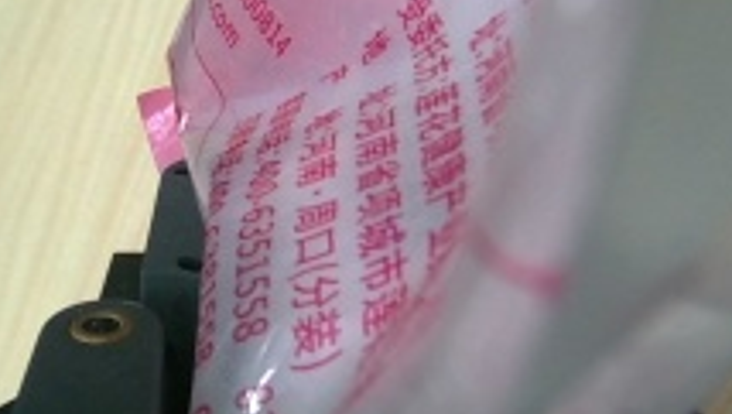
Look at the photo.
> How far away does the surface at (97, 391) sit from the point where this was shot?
Around 6.4 cm
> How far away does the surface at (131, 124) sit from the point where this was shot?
Around 24.3 cm
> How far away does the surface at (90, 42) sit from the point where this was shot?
Around 27.1 cm
